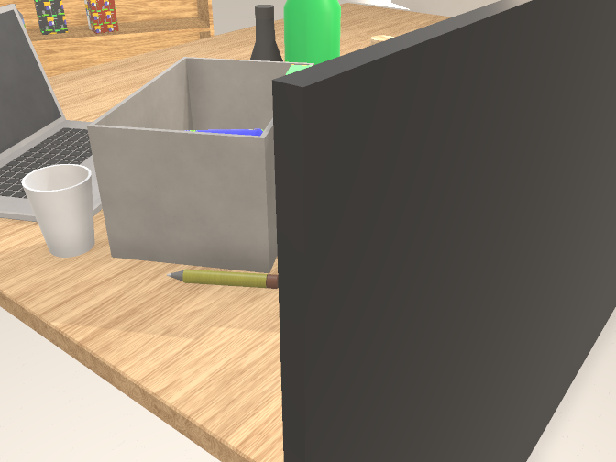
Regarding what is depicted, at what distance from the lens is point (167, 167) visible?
0.691 meters

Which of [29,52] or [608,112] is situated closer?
[608,112]

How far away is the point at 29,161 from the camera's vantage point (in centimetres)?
99.0

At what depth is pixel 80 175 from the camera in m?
0.777

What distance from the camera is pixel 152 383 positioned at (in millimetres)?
579

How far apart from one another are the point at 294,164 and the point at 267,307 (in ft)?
1.231

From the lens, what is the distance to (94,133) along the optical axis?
68.7cm

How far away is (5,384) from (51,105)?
738 millimetres

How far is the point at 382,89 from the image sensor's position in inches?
14.22

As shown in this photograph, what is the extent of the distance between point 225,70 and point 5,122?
1.262 feet

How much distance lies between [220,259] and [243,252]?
0.032 metres

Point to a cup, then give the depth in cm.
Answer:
(62, 207), 72.7 cm

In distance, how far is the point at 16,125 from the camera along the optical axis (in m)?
1.040

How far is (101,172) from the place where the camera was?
0.711 m

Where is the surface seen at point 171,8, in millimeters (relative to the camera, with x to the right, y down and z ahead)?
(-592, -966, 2711)

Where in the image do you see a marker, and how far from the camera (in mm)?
(226, 279), 706 mm

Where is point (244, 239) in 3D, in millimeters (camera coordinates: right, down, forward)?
(-74, 10, 720)

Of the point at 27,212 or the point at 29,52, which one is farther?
the point at 29,52
